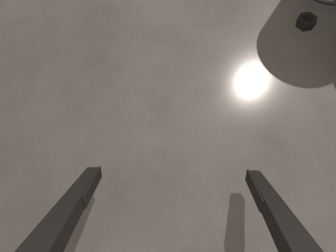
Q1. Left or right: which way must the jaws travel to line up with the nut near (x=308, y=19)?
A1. Right

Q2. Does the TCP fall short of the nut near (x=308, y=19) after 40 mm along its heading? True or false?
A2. True

